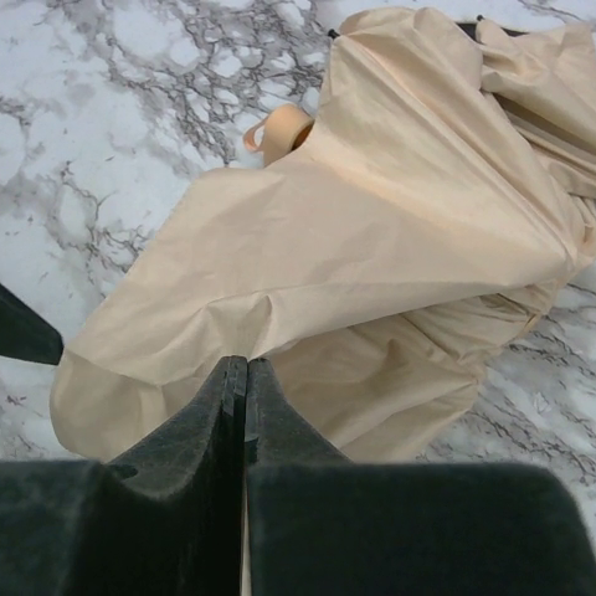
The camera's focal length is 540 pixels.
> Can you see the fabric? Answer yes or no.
Yes.
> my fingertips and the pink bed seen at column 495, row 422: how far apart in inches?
I can't find the pink bed in this picture.
